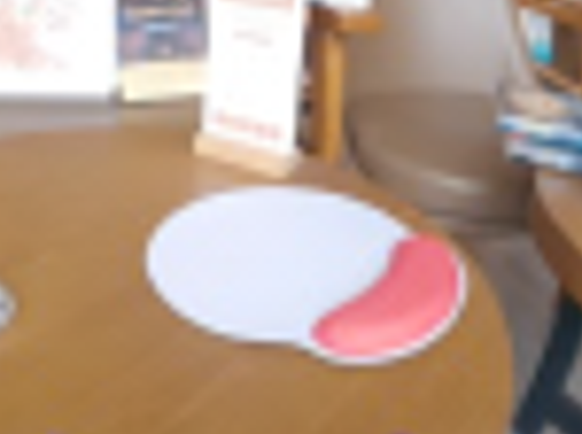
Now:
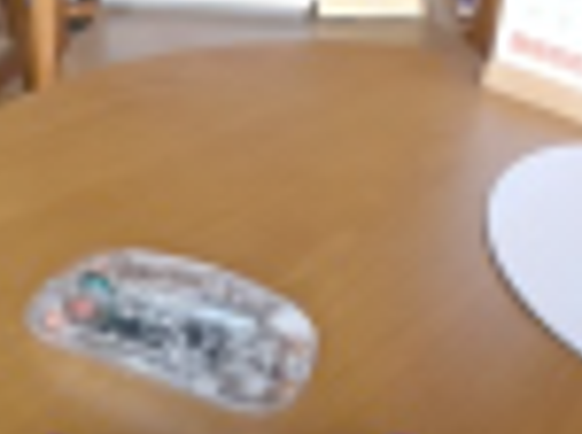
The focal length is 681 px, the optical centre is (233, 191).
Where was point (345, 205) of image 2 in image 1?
[59, 236]
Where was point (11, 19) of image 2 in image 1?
out of view
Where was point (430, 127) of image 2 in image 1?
[139, 184]
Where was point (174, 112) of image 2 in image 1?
out of view
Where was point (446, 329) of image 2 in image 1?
[97, 302]
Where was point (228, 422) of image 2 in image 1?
out of view
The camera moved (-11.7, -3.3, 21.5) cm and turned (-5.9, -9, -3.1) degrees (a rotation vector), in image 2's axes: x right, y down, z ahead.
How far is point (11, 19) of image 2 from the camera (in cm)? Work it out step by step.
Same point in image 1: out of view, so can't triangulate
Depth by eye ≈ 119.9 cm
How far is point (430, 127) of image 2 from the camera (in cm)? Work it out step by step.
Same point in image 1: (139, 184)
Lens distortion: too large to triangulate
Depth by eye ≈ 44.2 cm
